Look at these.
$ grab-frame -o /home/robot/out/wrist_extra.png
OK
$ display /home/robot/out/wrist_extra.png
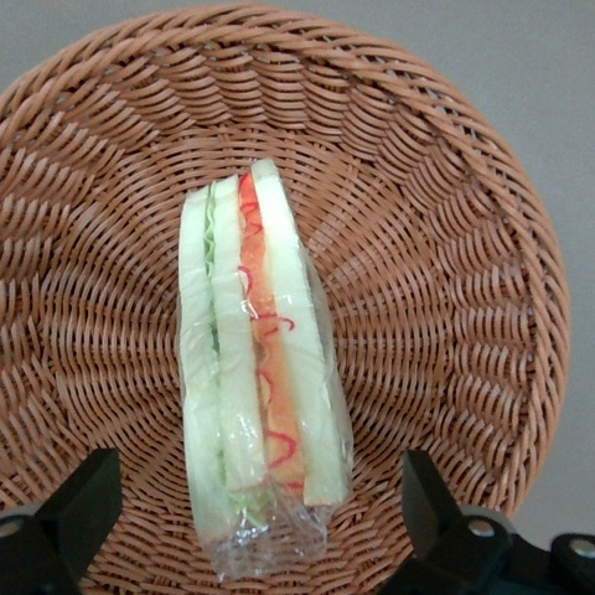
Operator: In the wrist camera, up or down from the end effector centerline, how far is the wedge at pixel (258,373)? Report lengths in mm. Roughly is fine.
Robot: Should be 30 millimeters up.
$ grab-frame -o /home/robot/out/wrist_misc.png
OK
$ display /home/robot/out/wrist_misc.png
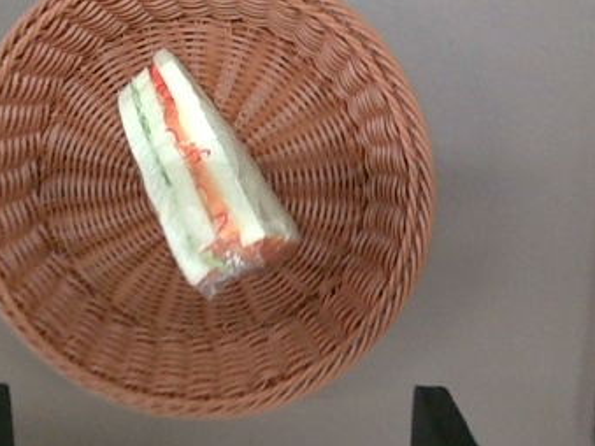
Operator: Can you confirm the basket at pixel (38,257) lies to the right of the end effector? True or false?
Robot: False
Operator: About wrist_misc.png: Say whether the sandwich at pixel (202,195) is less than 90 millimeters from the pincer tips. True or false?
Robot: False
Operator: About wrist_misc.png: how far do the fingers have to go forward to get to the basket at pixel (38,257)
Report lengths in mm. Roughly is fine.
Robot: Approx. 290 millimeters.
